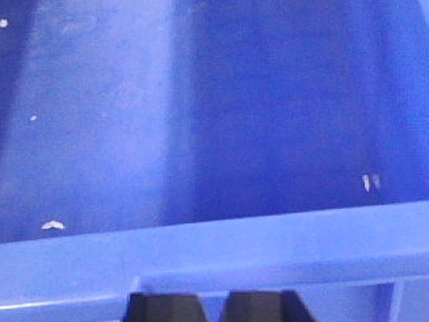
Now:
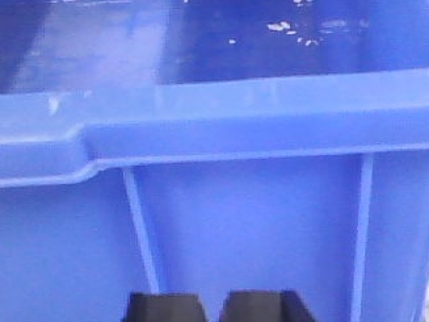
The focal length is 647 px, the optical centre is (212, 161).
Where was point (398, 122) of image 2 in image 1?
[428, 260]
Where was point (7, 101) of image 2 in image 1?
[67, 249]
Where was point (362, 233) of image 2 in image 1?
[394, 313]
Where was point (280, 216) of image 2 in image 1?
[318, 298]
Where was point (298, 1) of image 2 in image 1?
out of view
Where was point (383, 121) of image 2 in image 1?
[415, 260]
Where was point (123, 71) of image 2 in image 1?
[136, 27]
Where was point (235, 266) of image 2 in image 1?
out of view
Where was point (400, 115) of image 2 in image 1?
out of view
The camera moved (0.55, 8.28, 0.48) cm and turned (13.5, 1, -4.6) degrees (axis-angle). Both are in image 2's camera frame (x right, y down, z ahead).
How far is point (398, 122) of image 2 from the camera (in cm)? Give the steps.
Match in image 1: (428, 260)
Lens distortion: small
With the camera's turn undone = (428, 260) rotated by (-13.5, -1, 4.6) degrees = (415, 442)
Parallax in y = 442 − 122 = 320 px
Pixels from centre = 442 − 161 = 281 px
Depth = (focal length × move down − pixels from centre × move ahead) ÷ parallax = (647 × 8.28 − 281 × 0.48) ÷ 320 = (5357.16 − 134.88) ÷ 320 = 5222.28 ÷ 320 = 16.3 cm
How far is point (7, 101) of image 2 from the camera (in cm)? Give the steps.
Match in image 1: (67, 249)
Lens distortion: small
With the camera's turn undone = (67, 249) rotated by (-13.5, -1, 4.6) degrees = (32, 400)
Parallax in y = 400 − 101 = 299 px
Pixels from centre = 400 − 161 = 239 px
Depth = (focal length × move down − pixels from centre × move ahead) ÷ parallax = (647 × 8.28 − 239 × 0.48) ÷ 299 = (5357.16 − 114.72) ÷ 299 = 5242.44 ÷ 299 = 17.5 cm
